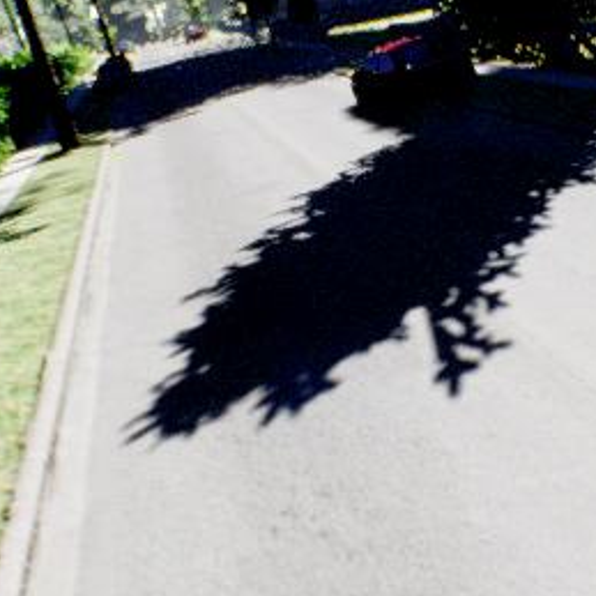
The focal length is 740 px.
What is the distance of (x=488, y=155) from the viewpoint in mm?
12871

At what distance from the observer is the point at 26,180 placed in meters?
20.7

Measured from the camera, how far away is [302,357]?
7537 mm

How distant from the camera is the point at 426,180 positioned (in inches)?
483

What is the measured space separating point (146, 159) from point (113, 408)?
13.8 metres

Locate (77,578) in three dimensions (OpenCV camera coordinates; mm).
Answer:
(-1450, 1878, 5488)

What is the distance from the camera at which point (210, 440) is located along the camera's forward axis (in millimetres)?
6609

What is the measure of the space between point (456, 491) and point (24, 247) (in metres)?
10.9

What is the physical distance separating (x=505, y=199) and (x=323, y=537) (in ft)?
22.2

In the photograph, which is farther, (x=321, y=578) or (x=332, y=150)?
(x=332, y=150)

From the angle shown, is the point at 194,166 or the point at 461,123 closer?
the point at 461,123

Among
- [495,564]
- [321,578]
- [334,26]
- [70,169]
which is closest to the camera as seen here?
[495,564]

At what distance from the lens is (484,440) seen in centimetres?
553

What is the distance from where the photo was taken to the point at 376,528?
5038mm

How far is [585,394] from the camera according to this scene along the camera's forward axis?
18.6ft

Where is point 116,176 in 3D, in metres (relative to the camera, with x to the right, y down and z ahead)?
(-4.43, -3.15, 19.14)

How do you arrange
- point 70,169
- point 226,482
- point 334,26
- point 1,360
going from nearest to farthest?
point 226,482
point 1,360
point 70,169
point 334,26

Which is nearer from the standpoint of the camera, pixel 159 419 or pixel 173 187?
pixel 159 419

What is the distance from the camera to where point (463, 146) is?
45.6 feet

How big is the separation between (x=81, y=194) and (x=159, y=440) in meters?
11.6

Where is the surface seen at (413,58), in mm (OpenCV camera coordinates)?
(2861, -5918, 17439)

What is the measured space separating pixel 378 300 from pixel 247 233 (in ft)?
13.4

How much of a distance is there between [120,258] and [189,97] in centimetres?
2190
